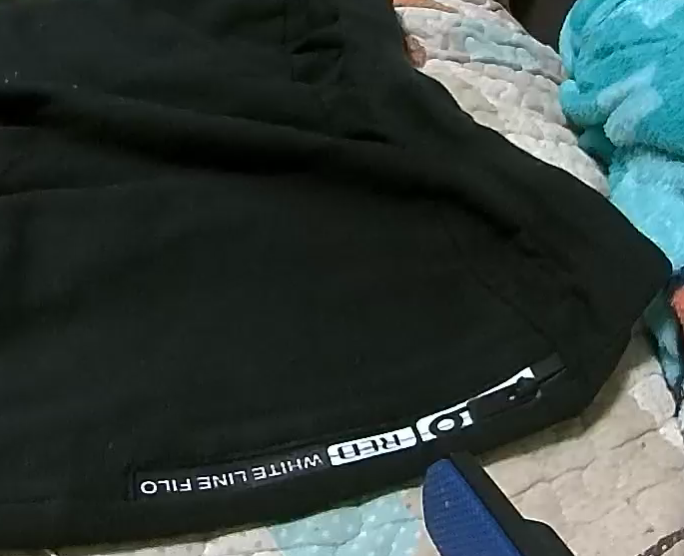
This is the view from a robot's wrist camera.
Range to the surface at (230,390)? No need to be exact. Use a full sentence.
=> The camera is separated from the surface at (230,390) by 19 cm.
How far from the camera would you say the surface at (309,501) is? No need to be exact. Use a full sentence.
=> Relative to the camera, the surface at (309,501) sits at a depth of 17 cm.
Of the two, the surface at (190,308) and the surface at (78,374), which is closest to the camera? Use a full sentence.
=> In this photo, of the surface at (190,308) and the surface at (78,374), the one closer to the camera is the surface at (78,374).
Estimate how far from the lens the surface at (396,319) is. No need to be exact. Use a full sentence.
=> The z-distance from the camera to the surface at (396,319) is 22 cm.
